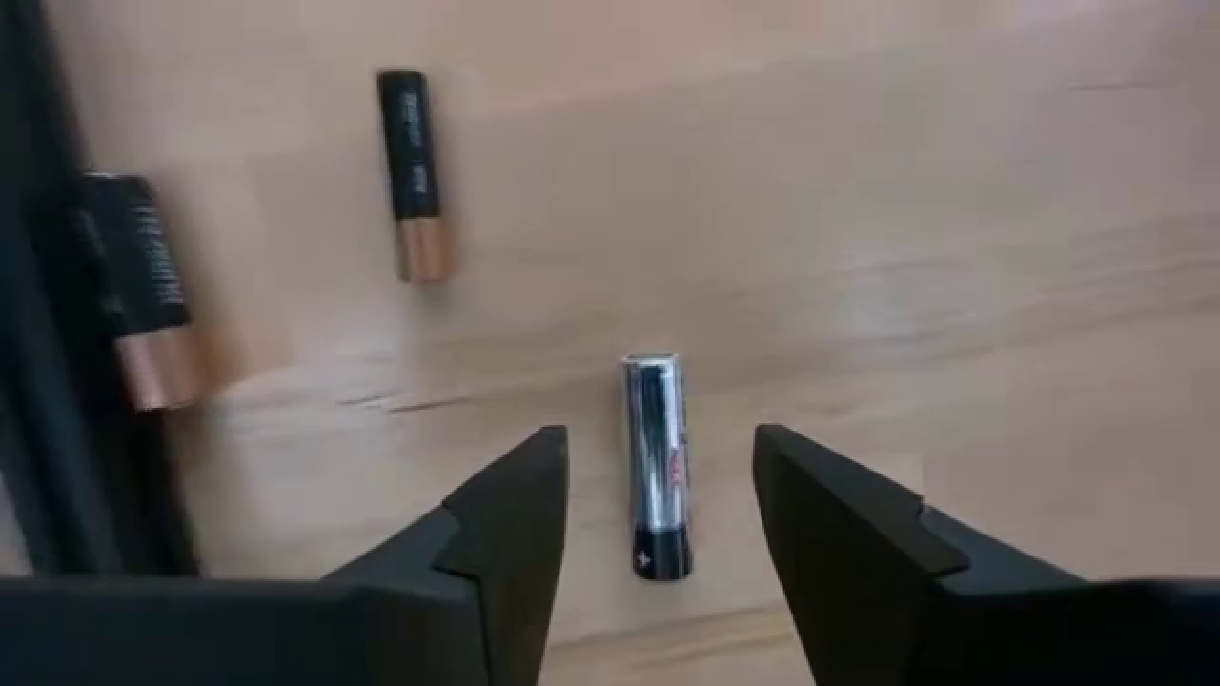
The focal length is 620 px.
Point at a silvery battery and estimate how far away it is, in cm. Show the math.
Position in the image: (652, 467)
Endpoints: (652, 354), (664, 580)
Apparent size = sqrt((664 - 652)^2 + (580 - 354)^2) = 226 px
Actual size: about 5.0 cm
Depth = focal length * actual size / apparent size = 620 * 5.0 / 226 = 13.7 cm
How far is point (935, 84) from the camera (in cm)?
13.3
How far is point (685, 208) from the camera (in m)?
0.136
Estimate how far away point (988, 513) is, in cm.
14.8
